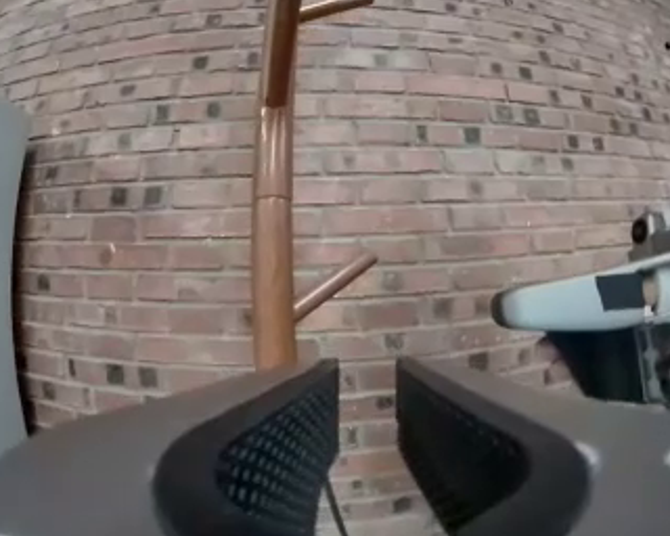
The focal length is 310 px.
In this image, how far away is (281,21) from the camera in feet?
0.56

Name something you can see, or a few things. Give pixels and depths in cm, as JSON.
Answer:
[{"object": "rack", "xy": [273, 139], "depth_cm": 23.0}]

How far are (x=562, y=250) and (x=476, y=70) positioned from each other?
44.9 centimetres

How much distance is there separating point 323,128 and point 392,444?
624mm

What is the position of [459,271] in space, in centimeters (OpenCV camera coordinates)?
(23.6, 1.0, 57.5)

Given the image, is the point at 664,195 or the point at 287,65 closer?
the point at 287,65

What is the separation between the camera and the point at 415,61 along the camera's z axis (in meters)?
0.57

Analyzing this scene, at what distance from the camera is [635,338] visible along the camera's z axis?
0.15 meters

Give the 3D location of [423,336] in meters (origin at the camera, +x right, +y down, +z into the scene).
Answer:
(0.163, 0.130, 0.576)

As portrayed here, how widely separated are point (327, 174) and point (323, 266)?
0.561 feet

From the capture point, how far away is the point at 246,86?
0.56m

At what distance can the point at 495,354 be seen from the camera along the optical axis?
579mm

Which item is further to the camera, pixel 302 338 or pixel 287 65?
pixel 302 338

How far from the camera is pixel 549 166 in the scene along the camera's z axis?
0.58 meters

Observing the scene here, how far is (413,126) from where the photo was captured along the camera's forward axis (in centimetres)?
56.9

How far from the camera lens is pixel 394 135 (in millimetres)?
569

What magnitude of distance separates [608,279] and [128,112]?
79.1 centimetres

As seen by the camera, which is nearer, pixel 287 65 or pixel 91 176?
pixel 287 65
